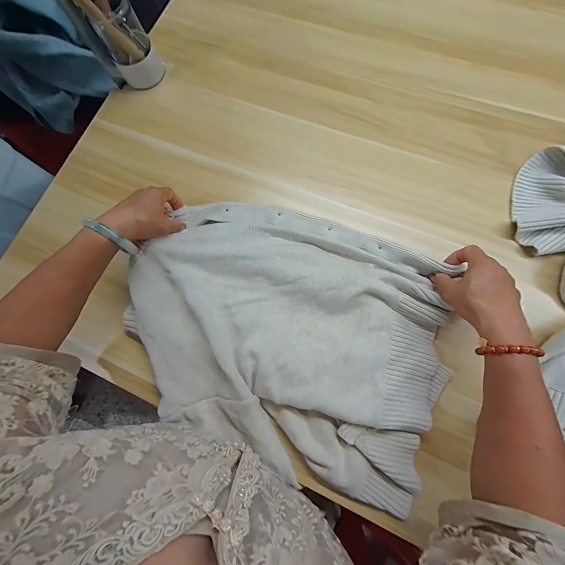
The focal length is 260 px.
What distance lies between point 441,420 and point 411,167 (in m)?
0.405

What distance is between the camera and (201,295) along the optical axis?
14.35 inches

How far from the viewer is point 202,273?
36.9 cm

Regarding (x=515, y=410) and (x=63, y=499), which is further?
(x=515, y=410)

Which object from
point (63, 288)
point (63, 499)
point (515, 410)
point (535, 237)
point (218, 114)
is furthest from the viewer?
point (218, 114)

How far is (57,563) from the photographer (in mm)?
165

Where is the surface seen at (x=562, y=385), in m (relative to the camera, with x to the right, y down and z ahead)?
(0.349, 0.128, 0.321)

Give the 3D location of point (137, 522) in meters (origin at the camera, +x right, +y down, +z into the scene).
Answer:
(-0.112, 0.184, 0.197)

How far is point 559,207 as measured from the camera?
1.262 feet

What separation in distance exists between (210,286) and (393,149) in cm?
39.8

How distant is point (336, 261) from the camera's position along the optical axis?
38.3 centimetres

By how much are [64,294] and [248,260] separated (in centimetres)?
22.9

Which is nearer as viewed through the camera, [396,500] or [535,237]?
[396,500]

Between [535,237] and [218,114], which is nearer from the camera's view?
[535,237]

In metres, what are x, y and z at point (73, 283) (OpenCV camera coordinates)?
(-0.255, 0.001, 0.314)

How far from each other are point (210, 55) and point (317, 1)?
0.237m

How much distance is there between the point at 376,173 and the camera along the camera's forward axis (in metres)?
0.466

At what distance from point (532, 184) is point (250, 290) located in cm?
47.6

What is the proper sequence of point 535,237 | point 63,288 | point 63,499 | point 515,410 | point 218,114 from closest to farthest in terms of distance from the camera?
point 63,499
point 515,410
point 63,288
point 535,237
point 218,114

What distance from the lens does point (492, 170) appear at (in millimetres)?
424

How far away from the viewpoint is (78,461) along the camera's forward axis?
0.723ft

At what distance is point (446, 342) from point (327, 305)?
0.615ft

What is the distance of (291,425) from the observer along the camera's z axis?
354mm
